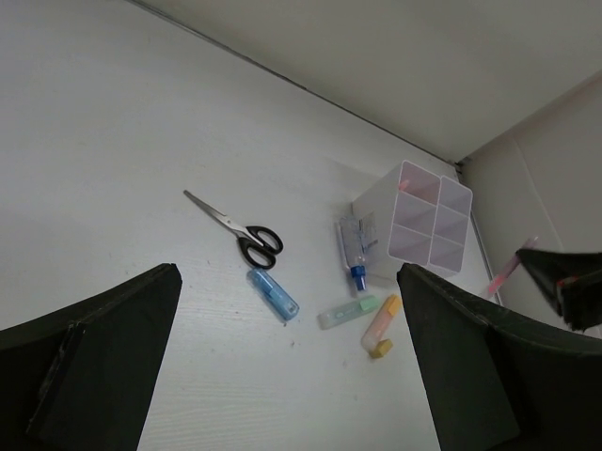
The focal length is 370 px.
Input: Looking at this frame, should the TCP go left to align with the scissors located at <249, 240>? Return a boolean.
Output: true
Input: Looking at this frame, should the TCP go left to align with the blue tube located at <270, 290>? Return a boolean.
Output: true
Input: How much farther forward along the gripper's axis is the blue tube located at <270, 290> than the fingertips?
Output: 16.4 centimeters
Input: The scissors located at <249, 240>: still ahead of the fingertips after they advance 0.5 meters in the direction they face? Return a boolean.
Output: false
